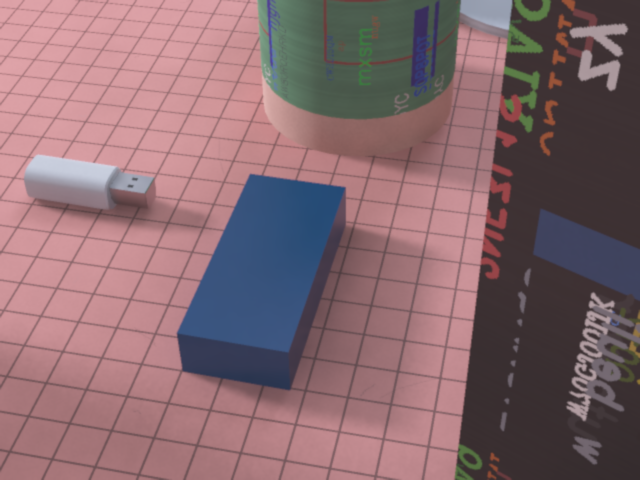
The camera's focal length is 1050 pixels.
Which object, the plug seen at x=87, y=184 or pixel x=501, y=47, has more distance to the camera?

Pixel x=501, y=47, by depth.

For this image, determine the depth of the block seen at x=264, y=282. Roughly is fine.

Somewhere near 28 centimetres.

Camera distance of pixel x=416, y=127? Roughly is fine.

I'd estimate 35 centimetres.

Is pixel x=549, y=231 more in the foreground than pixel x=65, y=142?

Yep.

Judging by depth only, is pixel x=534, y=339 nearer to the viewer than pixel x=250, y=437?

Yep.

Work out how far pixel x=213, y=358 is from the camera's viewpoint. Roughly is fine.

It's about 27 centimetres away.

